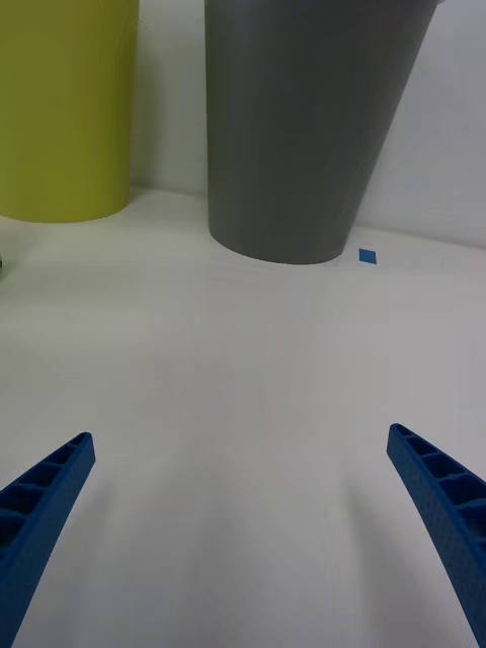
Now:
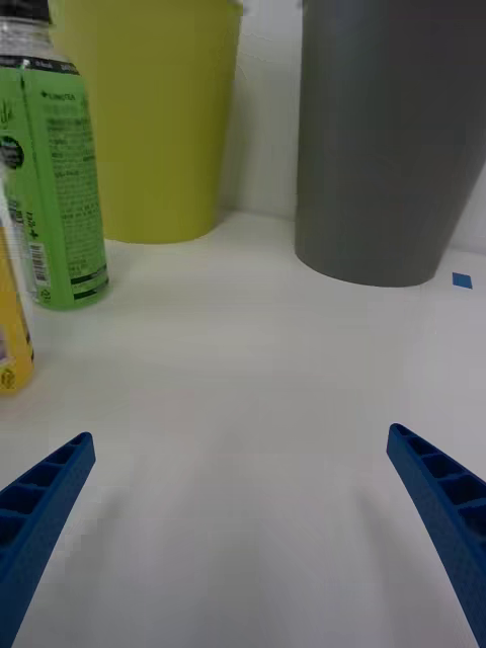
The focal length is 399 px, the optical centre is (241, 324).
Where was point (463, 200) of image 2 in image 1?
[366, 180]
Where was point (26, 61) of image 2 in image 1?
out of view
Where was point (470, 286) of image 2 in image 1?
[375, 261]
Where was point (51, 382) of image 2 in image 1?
out of view
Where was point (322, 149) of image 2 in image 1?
[231, 124]
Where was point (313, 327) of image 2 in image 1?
[228, 306]
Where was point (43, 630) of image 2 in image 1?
out of view
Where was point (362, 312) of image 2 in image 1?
[276, 289]
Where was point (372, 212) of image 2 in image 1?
[282, 189]
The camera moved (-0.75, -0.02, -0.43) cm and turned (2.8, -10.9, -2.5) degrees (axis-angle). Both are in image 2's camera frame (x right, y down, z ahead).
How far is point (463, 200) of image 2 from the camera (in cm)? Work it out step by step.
Same point in image 1: (366, 180)
Lens distortion: small
Without the rotation = (366, 180) rotated by (-2.8, 10.9, 2.5) degrees = (459, 198)
Shift in x = 459 - 463 = -4 px, too small to triangulate
Estimated depth ~ 36.2 cm
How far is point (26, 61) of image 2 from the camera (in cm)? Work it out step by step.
Same point in image 1: out of view, so can't triangulate
Estimated depth ~ 23.0 cm
